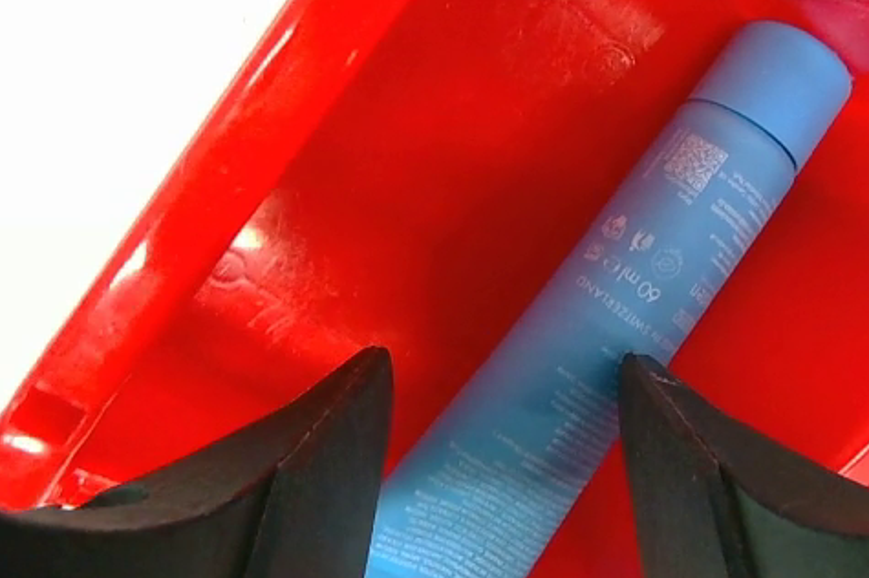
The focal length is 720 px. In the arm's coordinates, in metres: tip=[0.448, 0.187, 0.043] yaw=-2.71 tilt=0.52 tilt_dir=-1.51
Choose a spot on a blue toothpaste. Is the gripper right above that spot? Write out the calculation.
Blue toothpaste: pixel (476, 500)
Spot straight below the gripper: (501, 364)
Error right in the image ≈ -0.007 m
Error up in the image ≈ -0.027 m
Image right, in the arm's axes = (cos(yaw), sin(yaw)) = (cos(-2.71), sin(-2.71)) = (-0.908, -0.418)
Image up, in the arm's axes = (-sin(yaw), cos(yaw)) = (0.418, -0.908)
Move = error right * image right + error up * image up = -0.007 * (-0.908, -0.418) + (-0.027) * (0.418, -0.908) = (-0.005, 0.027) m
Goal = tip + move = (0.448, 0.187) + (-0.005, 0.027) = (0.443, 0.214) m
Length of the move = sqrt((-0.005)^2 + 0.027^2) = 0.027 m
Lined up (within 0.02 m)? 0.027 >= 0.02, so no
